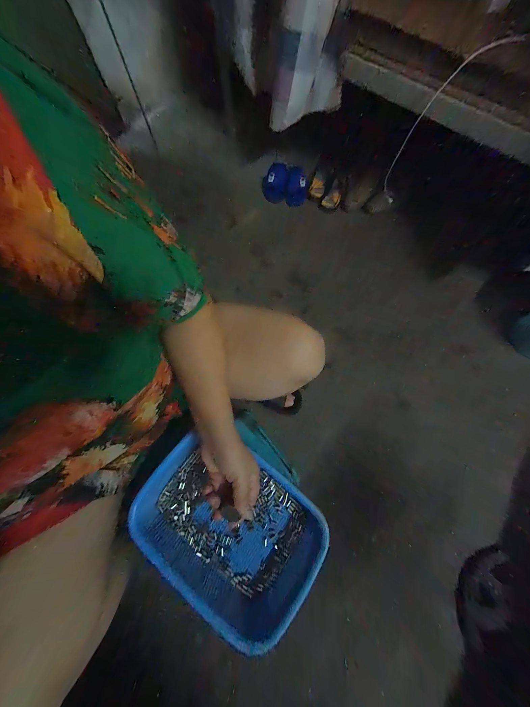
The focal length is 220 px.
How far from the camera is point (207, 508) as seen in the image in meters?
0.409

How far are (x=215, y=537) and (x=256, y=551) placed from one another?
0.076m

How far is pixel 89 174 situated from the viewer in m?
0.162

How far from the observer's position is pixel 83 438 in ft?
0.918

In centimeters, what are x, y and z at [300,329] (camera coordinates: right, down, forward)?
(5.7, -3.8, 35.5)

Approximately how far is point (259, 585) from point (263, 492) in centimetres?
13.9

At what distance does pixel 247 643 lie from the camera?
306mm

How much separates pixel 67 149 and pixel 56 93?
0.026 metres

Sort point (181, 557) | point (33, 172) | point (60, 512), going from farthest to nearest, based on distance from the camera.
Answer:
point (181, 557), point (60, 512), point (33, 172)

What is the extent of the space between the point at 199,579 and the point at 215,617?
49mm

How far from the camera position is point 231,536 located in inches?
15.60

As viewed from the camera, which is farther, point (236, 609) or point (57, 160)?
point (236, 609)

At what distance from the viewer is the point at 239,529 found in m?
0.403

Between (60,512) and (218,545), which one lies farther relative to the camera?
(218,545)

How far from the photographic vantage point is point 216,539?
399 millimetres

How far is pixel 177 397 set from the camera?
0.412 metres

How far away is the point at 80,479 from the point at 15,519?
0.226ft

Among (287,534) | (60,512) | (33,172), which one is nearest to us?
(33,172)

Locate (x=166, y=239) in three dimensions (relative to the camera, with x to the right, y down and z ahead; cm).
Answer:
(-10.2, -11.7, 23.0)

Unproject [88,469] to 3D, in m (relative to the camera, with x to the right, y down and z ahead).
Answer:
(-0.263, 0.173, 0.335)

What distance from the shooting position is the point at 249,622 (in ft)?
1.083

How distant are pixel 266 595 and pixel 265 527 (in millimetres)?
94
